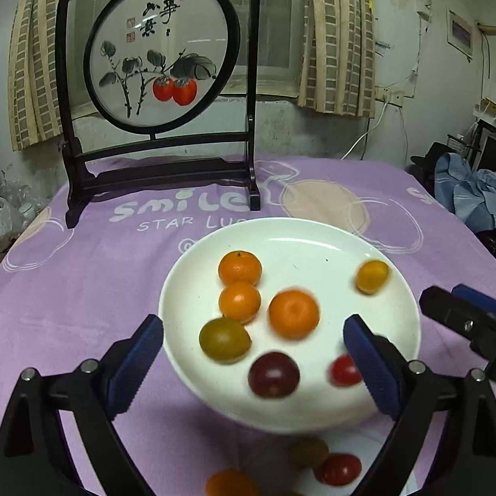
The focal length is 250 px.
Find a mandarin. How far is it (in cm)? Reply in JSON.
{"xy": [237, 266], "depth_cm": 23.9}
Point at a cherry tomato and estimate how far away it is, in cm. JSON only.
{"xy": [343, 372], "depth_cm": 16.4}
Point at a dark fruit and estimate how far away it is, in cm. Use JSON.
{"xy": [273, 375], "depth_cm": 15.2}
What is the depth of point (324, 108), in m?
0.73
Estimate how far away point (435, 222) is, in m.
0.37
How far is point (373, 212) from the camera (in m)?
0.39
